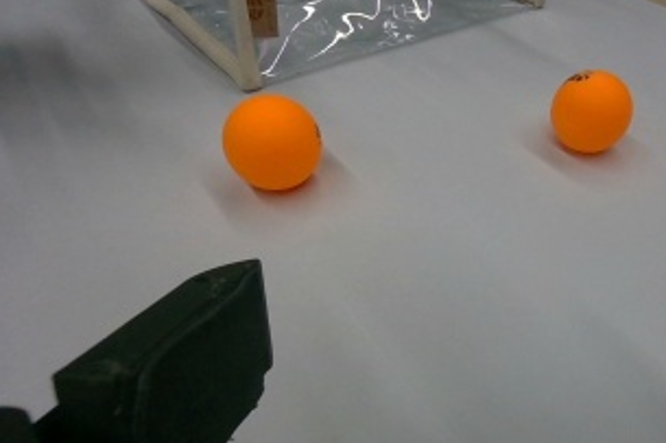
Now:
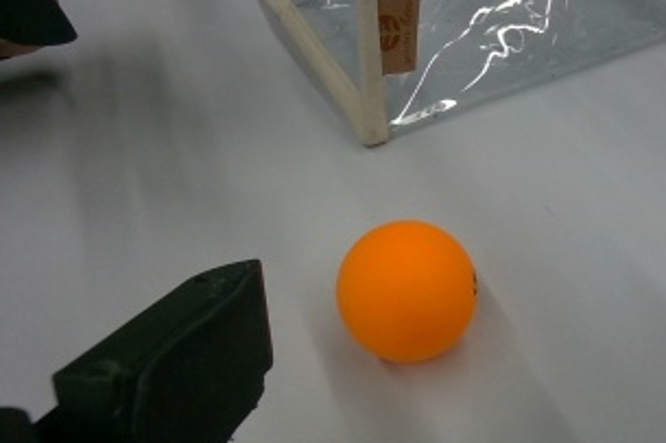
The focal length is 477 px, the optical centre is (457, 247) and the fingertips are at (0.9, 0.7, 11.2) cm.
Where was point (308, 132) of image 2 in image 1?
[197, 85]
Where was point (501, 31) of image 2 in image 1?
[343, 16]
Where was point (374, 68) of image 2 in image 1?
[245, 31]
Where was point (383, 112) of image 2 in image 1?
[255, 64]
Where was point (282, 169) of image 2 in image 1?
[178, 107]
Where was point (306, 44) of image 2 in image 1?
[193, 33]
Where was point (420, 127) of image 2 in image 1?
[286, 79]
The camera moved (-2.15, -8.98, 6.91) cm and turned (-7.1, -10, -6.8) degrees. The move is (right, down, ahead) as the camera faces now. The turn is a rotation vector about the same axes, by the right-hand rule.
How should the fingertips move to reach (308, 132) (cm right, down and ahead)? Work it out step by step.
In image 1: (197, 85)
Lens distortion: small
Without the rotation = (197, 85) rotated by (7.1, 10, 6.8) degrees = (309, 6)
Parallax in y = 6 - 132 = -126 px
Pixels from centre = 6 - 247 = -241 px
Depth = (focal length * move down - pixels from centre * move ahead) / parallax = (477 * (-8.98) - (-241) * 6.91) / (-126) = (-4283.46 - (-1665.31)) / (-126) = -2618.15 / (-126) = 20.8 cm
Right of the camera = (x - centre x) * depth / focal length = (308 - 457) * 20.8 / 477 = -6.5 cm
Down from the camera = (y - centre y) * depth / focal length = (132 - 247) * 20.8 / 477 = -5.0 cm
From the fingertips = (right, down, depth) - fingertips = (-6.5, -5.0, 20.8) - (0.9, 0.7, 11.2) = (-7.4, -5.7, 9.6) cm
Between the fingers? no
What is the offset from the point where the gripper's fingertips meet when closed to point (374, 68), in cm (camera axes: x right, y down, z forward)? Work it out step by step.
In image 1: (245, 31)
Lens distortion: small
Without the rotation = (245, 31) rotated by (7.1, 10, 6.8) degrees = (358, -49)
Parallax in y = -49 - 68 = -117 px
Pixels from centre = -49 - 247 = -296 px
Depth = (focal length * move down - pixels from centre * move ahead) / parallax = (477 * (-8.98) - (-296) * 6.91) / (-117) = (-4283.46 - (-2045.36)) / (-117) = -2238.1 / (-117) = 19.1 cm
Right of the camera = (x - centre x) * depth / focal length = (374 - 457) * 19.1 / 477 = -3.3 cm
Down from the camera = (y - centre y) * depth / focal length = (68 - 247) * 19.1 / 477 = -7.2 cm
From the fingertips = (right, down, depth) - fingertips = (-3.3, -7.2, 19.1) - (0.9, 0.7, 11.2) = (-4.2, -7.9, 7.9) cm
Between the fingers? no
